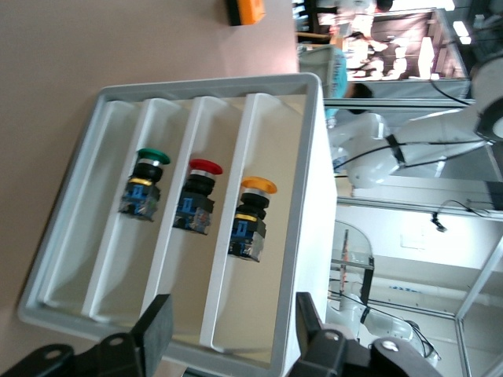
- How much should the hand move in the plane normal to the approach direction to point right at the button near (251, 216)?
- right 0.8 centimeters; up 2.9 centimeters
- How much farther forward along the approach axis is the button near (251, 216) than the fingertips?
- 12.3 centimeters
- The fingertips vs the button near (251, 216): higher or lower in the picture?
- lower
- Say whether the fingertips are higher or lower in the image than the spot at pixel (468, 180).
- lower
